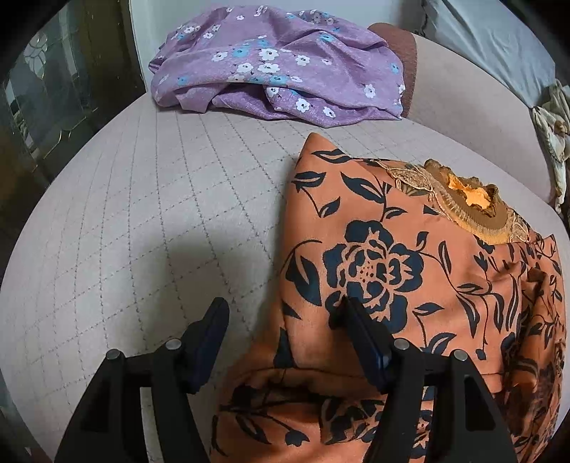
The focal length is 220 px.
* **quilted sofa seat (x, y):** <150, 214>
